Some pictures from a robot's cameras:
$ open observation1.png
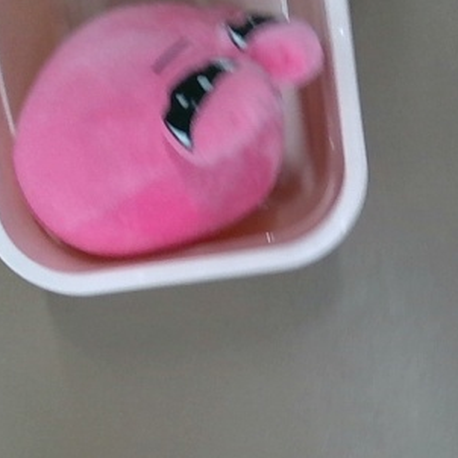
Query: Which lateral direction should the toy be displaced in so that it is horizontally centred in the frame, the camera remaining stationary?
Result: right
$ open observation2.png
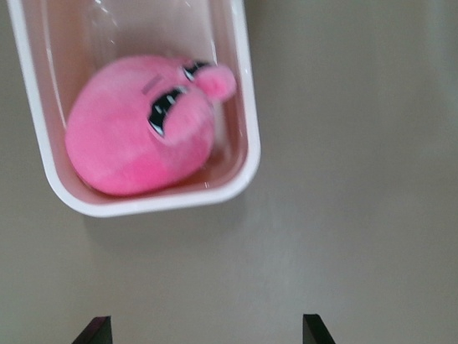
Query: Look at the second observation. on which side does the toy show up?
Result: left
